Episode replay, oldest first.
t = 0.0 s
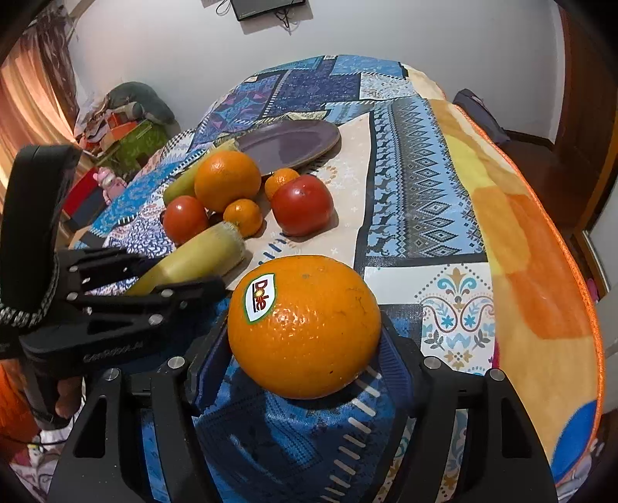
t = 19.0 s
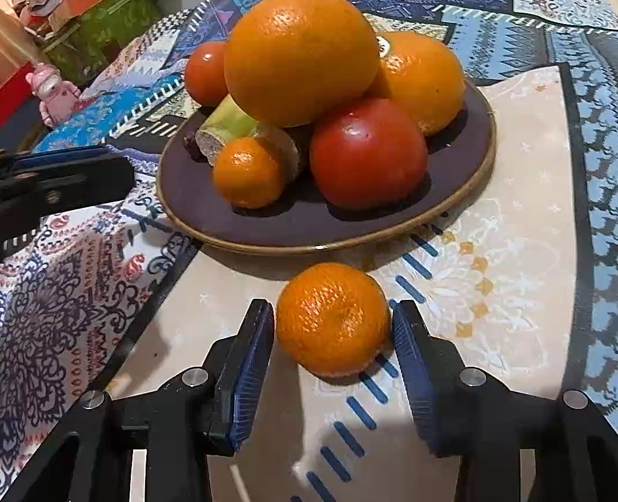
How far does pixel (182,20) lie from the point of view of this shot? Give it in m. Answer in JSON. {"answer_m": 0.387}
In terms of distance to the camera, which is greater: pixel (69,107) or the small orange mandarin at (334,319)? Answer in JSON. {"answer": "pixel (69,107)"}
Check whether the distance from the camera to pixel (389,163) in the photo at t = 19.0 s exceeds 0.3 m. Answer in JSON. {"answer": false}
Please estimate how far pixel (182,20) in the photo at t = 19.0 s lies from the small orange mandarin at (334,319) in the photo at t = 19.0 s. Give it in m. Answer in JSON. {"answer_m": 0.475}
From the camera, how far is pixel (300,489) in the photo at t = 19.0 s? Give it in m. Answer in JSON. {"answer_m": 0.096}
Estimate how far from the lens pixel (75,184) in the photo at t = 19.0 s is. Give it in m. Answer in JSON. {"answer_m": 0.103}
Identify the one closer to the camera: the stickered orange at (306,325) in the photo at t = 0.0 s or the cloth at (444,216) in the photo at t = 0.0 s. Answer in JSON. {"answer": "stickered orange"}
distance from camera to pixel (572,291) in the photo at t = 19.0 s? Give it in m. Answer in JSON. {"answer_m": 0.099}
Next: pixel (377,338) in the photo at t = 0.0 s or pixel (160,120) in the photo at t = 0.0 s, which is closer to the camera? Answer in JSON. {"answer": "pixel (377,338) in the photo at t = 0.0 s"}
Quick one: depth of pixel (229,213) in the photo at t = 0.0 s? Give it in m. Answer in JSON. {"answer_m": 0.195}
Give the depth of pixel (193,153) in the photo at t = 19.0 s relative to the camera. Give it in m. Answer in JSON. {"answer_m": 0.202}
